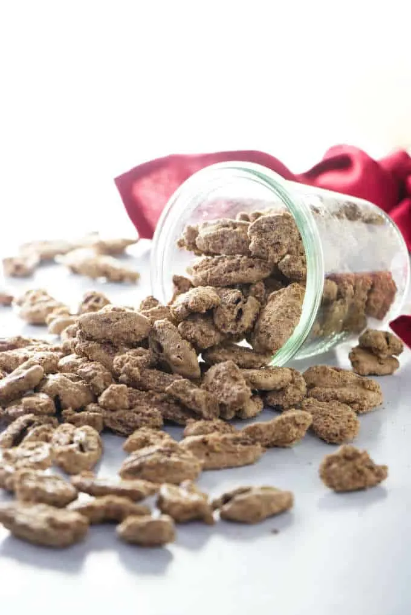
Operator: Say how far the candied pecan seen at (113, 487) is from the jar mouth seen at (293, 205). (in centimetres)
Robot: ~16.5 cm
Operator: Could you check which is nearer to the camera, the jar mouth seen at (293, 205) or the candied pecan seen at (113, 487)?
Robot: the candied pecan
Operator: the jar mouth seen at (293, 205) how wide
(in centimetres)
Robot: ~8.5 cm
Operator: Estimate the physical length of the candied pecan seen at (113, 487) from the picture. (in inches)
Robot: ~1.3 in
